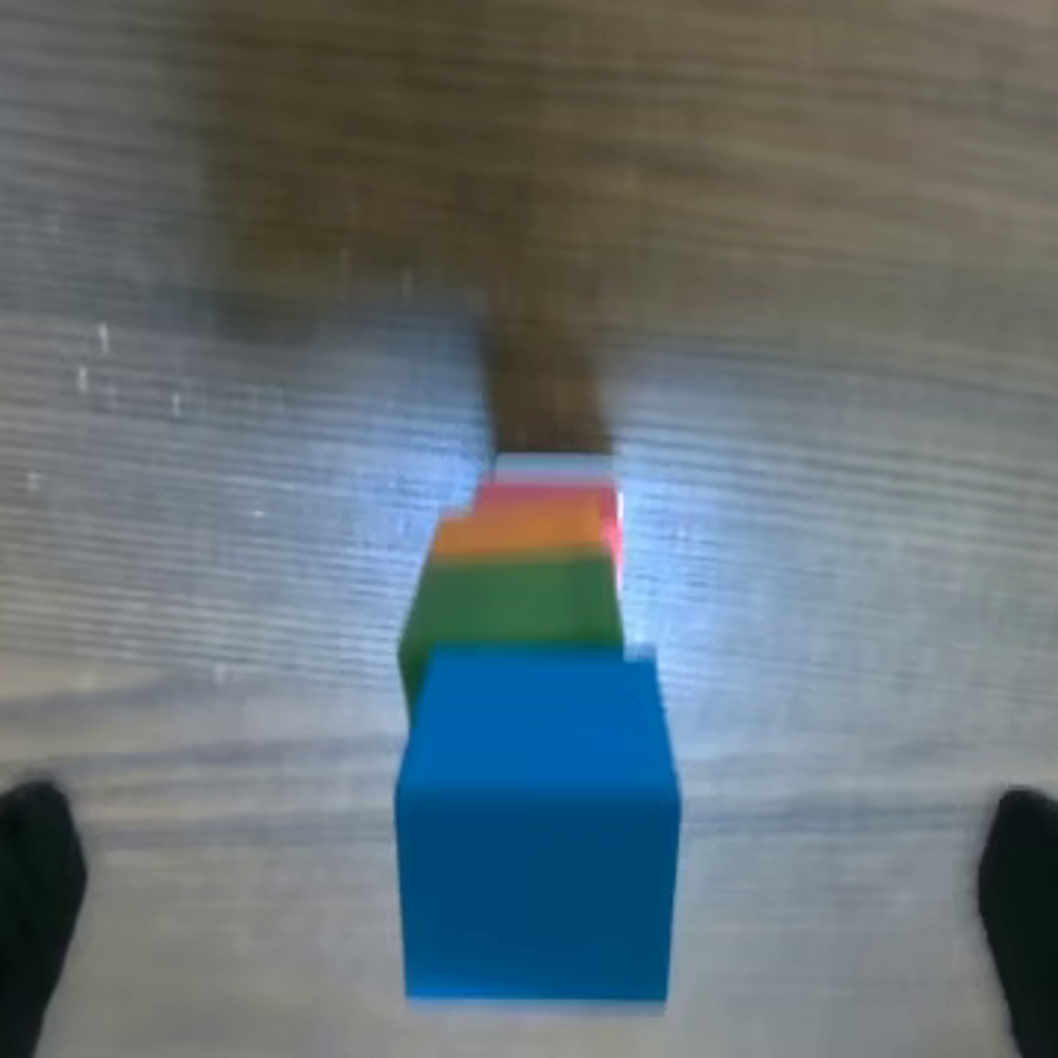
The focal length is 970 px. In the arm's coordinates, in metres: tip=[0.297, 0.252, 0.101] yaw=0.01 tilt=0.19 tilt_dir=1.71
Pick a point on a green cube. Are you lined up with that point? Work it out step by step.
Green cube: at (515, 606)
Spot straight below the gripper: (528, 822)
Error right in the picture ≈ -0.003 m
Error up in the picture ≈ 0.009 m
Picture right, in the arm's axes = (cos(yaw), sin(yaw)) = (cos(0.01), sin(0.01)) = (1.000, 0.010)
Picture up, in the arm's axes = (-sin(yaw), cos(yaw)) = (-0.010, 1.000)
Move = error right × picture right + error up × picture up = -0.003 × (1.000, 0.010) + 0.009 × (-0.010, 1.000) = (-0.003, 0.009) m
Goal = tip + move = (0.297, 0.252) + (-0.003, 0.009) = (0.294, 0.261) m
Distance to move = √((-0.003)² + 0.009²) = 0.009 m
Lined up (within 0.02 m)? 0.009 < 0.02, so yes
